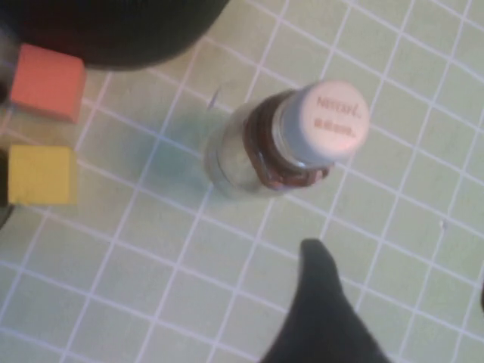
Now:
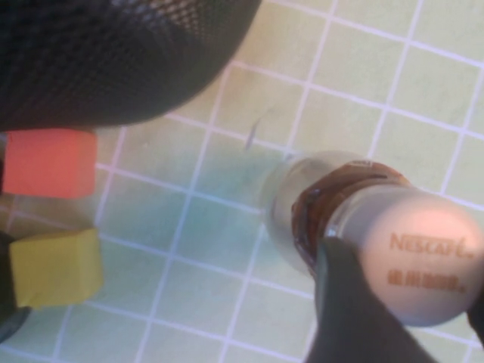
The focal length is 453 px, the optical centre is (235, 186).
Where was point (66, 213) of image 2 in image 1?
[49, 139]
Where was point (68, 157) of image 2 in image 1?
[69, 83]
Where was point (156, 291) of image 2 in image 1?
[121, 215]
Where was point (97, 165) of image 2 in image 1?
[83, 100]
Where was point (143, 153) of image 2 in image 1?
[123, 99]
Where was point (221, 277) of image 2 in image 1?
[178, 208]
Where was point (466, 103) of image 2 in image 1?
[370, 99]
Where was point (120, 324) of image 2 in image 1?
[87, 239]
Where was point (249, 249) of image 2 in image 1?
[203, 189]
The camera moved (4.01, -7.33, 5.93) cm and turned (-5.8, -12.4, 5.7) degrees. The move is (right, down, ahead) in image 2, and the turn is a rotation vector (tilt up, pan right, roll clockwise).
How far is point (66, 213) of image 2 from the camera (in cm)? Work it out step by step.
Match in image 1: (49, 139)
Lens distortion: small
Corrected for the turn = (49, 139) rotated by (5.8, 12.4, -5.7) degrees = (148, 110)
Parallax in y = 110 - 213 = -103 px
Pixels from centre = 110 - 186 = -76 px
Depth = (focal length · move down - pixels from centre · move ahead) / parallax = (453 · (-7.33) - (-76) · 5.93) / (-103) = (-3320.49 - (-450.68)) / (-103) = -2869.81 / (-103) = 27.9 cm
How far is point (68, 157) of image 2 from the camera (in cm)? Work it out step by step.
Match in image 1: (69, 83)
Lens distortion: small
Corrected for the turn = (69, 83) rotated by (5.8, 12.4, -5.7) degrees = (159, 53)
Parallax in y = 53 - 157 = -104 px
Pixels from centre = 53 - 186 = -133 px
Depth = (focal length · move down - pixels from centre · move ahead) / parallax = (453 · (-7.33) - (-133) · 5.93) / (-104) = (-3320.49 - (-788.69)) / (-104) = -2531.8 / (-104) = 24.3 cm
